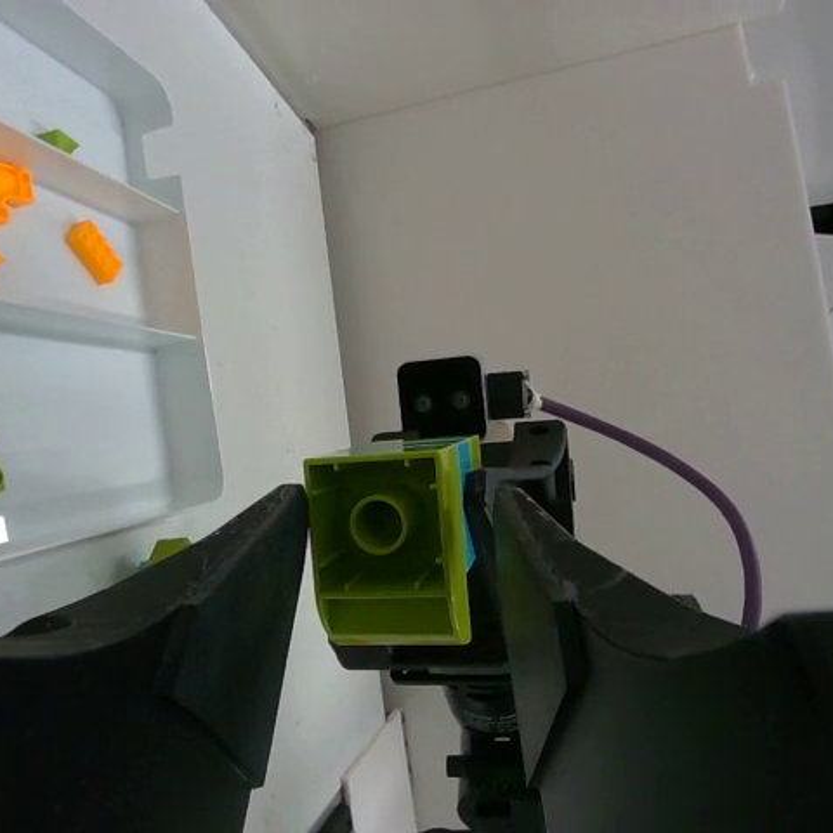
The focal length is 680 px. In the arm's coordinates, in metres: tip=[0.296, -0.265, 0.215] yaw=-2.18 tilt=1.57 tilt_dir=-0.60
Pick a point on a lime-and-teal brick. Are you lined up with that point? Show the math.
Lime-and-teal brick: at (391, 537)
Going straight down, the gripper lands at: (402, 501)
Offset right in the image ~ 0.011 m
Offset up in the image ~ -0.002 m
Image right, in the arm's axes = (cos(yaw), sin(yaw)) = (cos(-2.18), sin(-2.18)) = (-0.572, -0.820)
Image up, in the arm's axes = (-sin(yaw), cos(yaw)) = (0.820, -0.572)
Move = offset right * image right + offset up * image up = 0.011 * (-0.572, -0.820) + (-0.002) * (0.820, -0.572) = (-0.008, -0.008) m
Target = tip + move = (0.296, -0.265) + (-0.008, -0.008) = (0.288, -0.273) m
Distance to move = sqrt((-0.008)**2 + (-0.008)**2) = 0.011 m
Lined up (within 0.02 m)? 0.011 < 0.02, so yes
